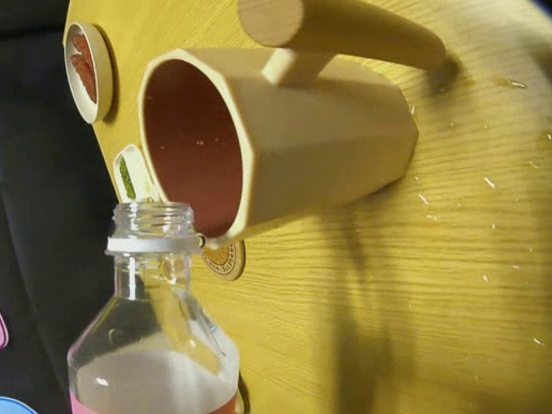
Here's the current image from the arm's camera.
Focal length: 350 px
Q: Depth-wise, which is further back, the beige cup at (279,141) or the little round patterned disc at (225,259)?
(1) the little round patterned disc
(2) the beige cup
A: (1) the little round patterned disc
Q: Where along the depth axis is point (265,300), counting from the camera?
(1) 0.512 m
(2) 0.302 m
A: (2) 0.302 m
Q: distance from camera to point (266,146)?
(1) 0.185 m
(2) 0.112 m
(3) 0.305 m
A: (2) 0.112 m
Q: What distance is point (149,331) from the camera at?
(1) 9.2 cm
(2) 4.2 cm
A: (1) 9.2 cm
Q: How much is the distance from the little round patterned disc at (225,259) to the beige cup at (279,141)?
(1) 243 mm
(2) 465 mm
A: (1) 243 mm
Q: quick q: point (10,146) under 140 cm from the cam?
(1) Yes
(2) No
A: (1) Yes
